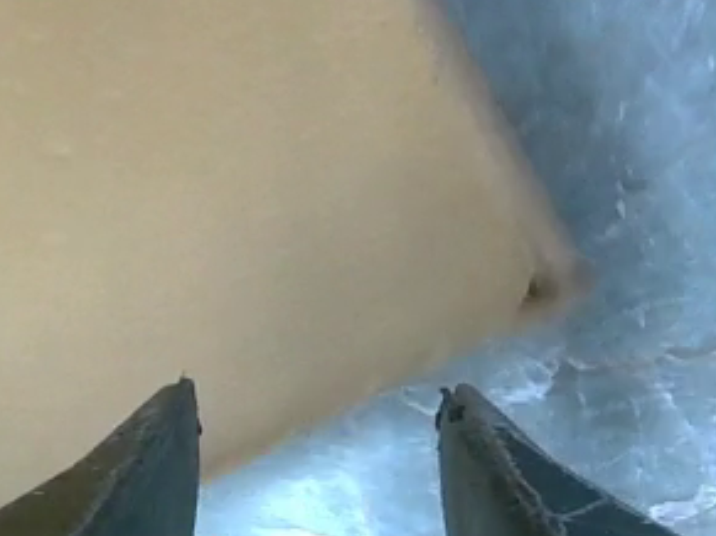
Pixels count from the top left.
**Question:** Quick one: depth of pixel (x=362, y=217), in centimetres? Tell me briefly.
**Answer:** 26.1 centimeters from the camera.

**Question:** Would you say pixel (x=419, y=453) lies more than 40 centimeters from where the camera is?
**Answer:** no

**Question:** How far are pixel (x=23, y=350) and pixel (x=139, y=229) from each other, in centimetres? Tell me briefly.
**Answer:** About 5.3 centimeters, straight-line.

